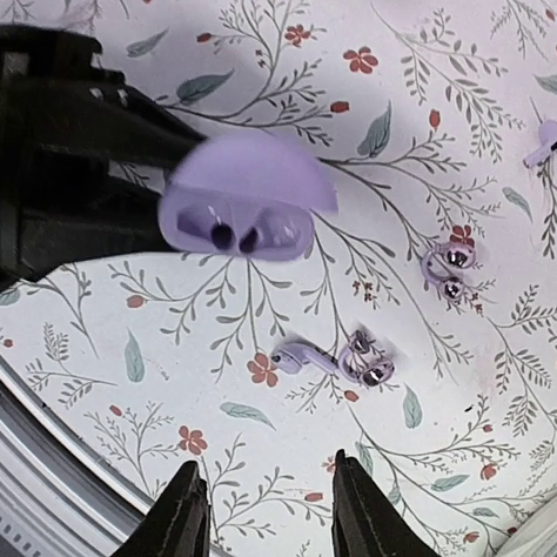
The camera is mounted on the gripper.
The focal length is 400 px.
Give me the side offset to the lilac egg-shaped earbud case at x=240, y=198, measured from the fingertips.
I'd say 0.8 cm left.
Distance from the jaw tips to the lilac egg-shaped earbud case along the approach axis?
About 4.8 cm, forward only.
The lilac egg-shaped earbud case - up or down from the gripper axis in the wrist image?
The answer is up.
